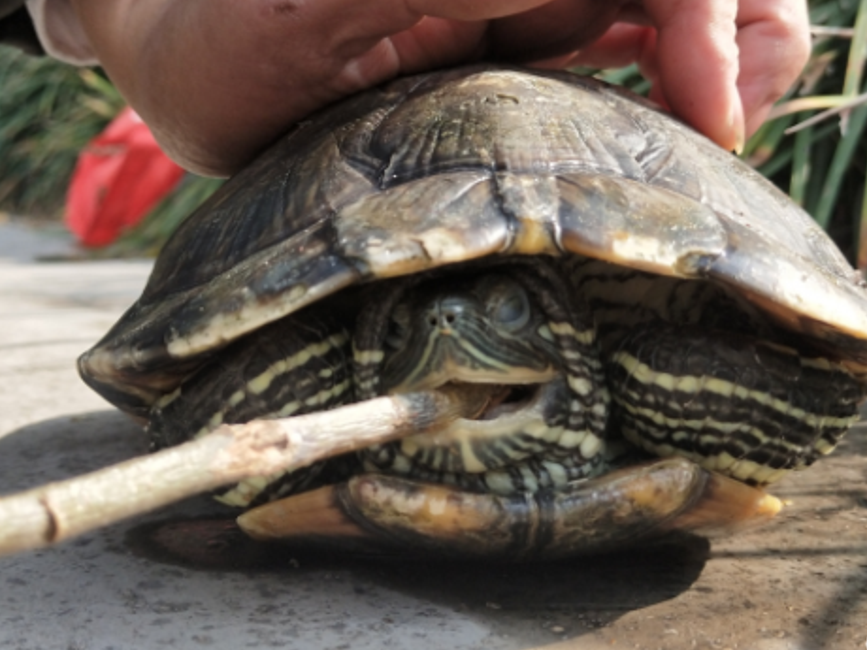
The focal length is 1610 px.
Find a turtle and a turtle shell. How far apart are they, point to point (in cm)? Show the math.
Turtle: at (524, 306), depth ~ 32.0 cm
Turtle shell: at (474, 210), depth ~ 30.5 cm
Gap across the image ~ 2.1 cm
Depth gap = 32.0 - 30.5 = 1.5 cm
Straight-line distance = sqrt(gap across the image**2 + depth gap**2) = sqrt(2.1**2 + 1.5**2) = 2.6 cm
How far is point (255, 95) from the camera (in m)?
0.398
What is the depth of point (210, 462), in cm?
25.6
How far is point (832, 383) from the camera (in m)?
0.332
